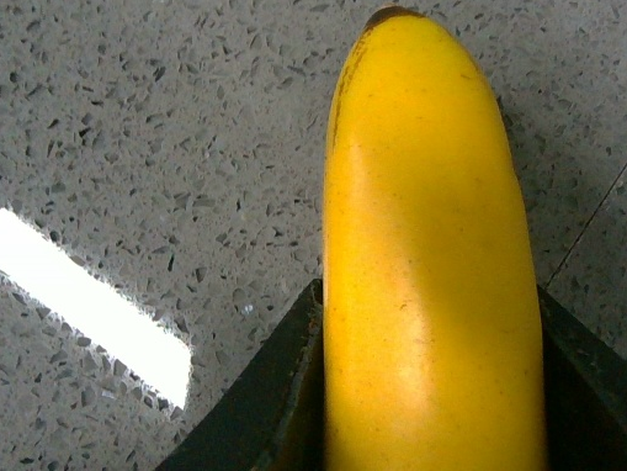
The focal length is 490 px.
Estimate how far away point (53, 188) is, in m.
0.104
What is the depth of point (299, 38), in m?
0.116
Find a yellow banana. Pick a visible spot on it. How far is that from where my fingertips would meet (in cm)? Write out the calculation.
Where the fingertips would meet: at (401, 291), depth: about 10.0 cm
Yellow banana: at (434, 353), depth: about 6.7 cm
Ahead = object depth - fingertip depth = 6.7 - 10.0 = -3.3 cm
Right of the fingertips: about 0.2 cm
Down from the fingertips: about 0.1 cm
Straight-line distance = sqrt(ahead^2 + right^2 + down^2) = sqrt((-3.3)^2 + 0.2^2 + 0.1^2) = 3.3 cm
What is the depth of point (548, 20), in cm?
12.4
